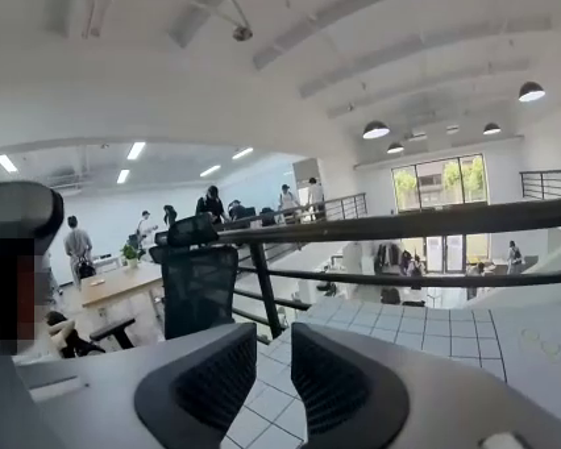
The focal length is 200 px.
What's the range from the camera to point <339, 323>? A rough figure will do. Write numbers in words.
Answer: Two feet
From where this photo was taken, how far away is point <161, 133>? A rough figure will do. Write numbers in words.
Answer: Six feet
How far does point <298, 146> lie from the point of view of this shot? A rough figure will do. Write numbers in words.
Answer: Fourteen feet
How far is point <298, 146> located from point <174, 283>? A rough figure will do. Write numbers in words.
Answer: Thirteen feet
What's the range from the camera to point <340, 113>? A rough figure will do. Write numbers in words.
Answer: Sixteen feet
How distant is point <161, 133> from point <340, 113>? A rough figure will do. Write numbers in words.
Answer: Fifteen feet
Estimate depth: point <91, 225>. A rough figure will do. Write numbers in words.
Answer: Fifteen feet
